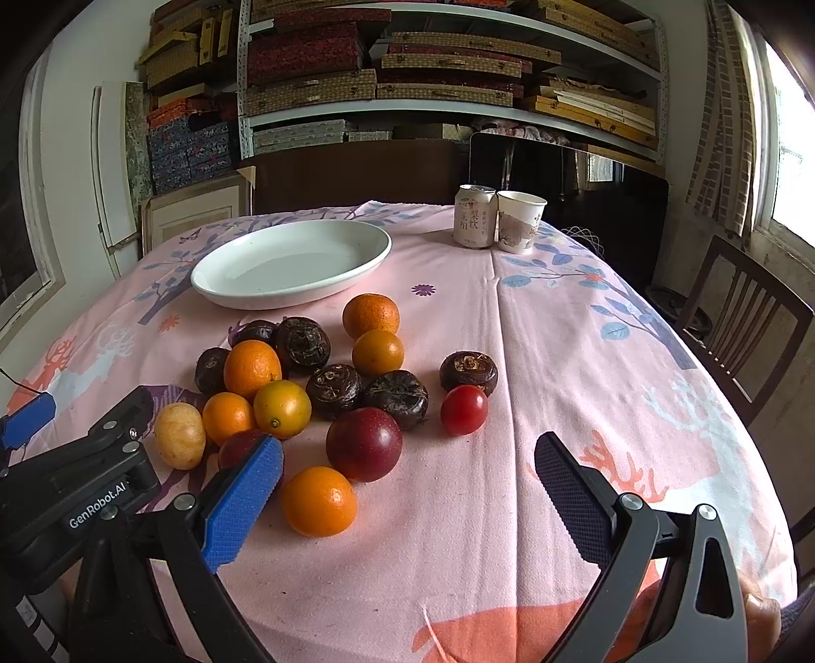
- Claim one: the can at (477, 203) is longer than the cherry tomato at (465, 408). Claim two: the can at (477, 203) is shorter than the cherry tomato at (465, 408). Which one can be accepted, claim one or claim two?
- claim one
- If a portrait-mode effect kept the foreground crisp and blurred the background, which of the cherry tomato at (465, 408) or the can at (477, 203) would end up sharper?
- the cherry tomato
